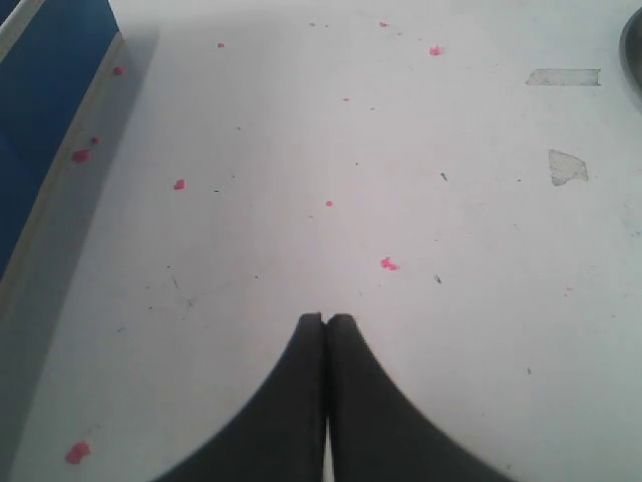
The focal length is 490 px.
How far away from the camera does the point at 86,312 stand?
0.801ft

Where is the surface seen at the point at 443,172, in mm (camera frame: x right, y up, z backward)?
(75, 28, -296)

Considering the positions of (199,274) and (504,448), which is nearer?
(504,448)

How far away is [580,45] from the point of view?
0.377m

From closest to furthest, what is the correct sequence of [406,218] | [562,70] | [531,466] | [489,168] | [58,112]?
[531,466], [406,218], [489,168], [58,112], [562,70]

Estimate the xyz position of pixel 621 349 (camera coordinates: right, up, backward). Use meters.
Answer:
(0.132, -0.057, -0.219)

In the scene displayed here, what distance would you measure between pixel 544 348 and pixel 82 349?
0.209m

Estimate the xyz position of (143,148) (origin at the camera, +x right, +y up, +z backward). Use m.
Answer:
(-0.115, 0.046, -0.326)

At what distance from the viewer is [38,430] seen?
0.207m

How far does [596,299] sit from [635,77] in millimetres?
174

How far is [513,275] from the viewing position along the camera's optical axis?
0.246m

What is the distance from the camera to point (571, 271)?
24.7cm

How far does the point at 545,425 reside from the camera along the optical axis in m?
0.199

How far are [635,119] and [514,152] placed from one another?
3.38 inches

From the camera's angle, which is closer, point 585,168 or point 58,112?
point 585,168

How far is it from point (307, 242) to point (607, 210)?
0.538 feet

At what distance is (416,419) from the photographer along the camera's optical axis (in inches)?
2.92

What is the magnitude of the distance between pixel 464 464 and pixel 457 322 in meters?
0.176

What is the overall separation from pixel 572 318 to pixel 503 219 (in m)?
0.063

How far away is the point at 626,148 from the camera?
302 millimetres

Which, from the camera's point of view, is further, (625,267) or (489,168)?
(489,168)

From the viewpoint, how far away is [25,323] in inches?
9.52

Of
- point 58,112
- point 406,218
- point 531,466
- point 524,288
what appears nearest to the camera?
point 531,466
